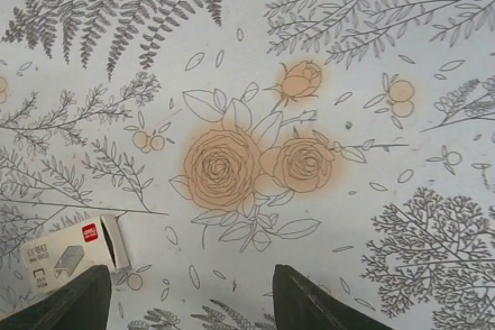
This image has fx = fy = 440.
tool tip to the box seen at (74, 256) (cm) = 10.4
